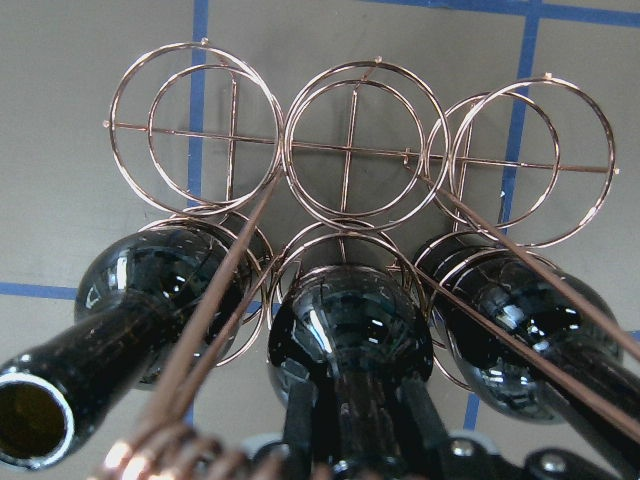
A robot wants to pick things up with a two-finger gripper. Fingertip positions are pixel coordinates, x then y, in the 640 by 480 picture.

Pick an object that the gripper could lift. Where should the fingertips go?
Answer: [[214, 72], [219, 36]]

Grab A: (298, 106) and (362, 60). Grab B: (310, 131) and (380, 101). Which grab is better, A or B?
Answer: A

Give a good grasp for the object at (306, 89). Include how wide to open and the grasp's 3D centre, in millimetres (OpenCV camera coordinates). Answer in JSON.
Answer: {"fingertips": [[292, 94], [361, 59]], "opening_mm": 52, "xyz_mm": [0, -108, 312]}

